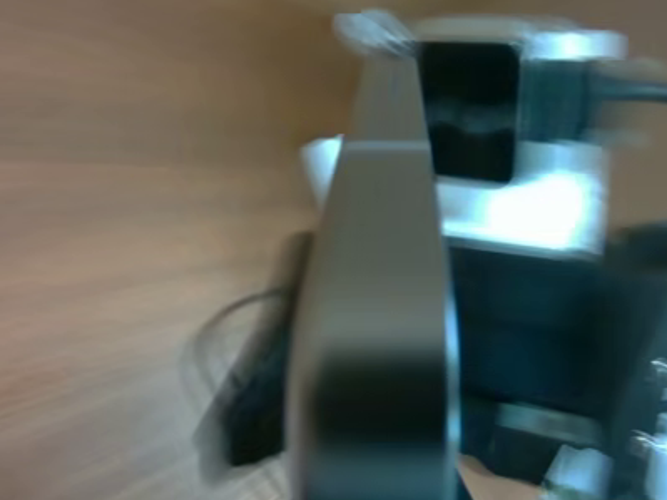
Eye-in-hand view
The estimated depth of the surface at (37, 201) from the camera is 386 mm.
The depth of the surface at (507, 278) is 151 mm.
The surface at (542, 193) appears at a camera distance of 149 mm.
